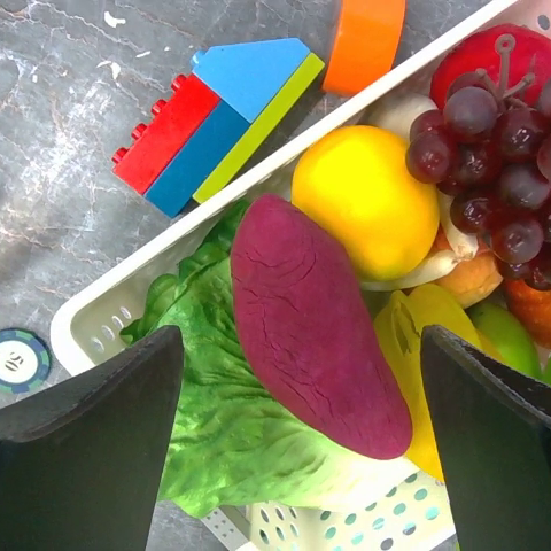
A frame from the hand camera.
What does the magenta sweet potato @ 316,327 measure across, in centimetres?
4.8 cm wide.
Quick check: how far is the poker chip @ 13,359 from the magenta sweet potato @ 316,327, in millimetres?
It's about 214 mm.
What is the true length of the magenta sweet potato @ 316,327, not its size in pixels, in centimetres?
Best guess, 10.0 cm.
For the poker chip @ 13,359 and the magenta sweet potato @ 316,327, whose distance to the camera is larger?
The poker chip is deeper.
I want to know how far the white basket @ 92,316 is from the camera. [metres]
That's 0.226 m.
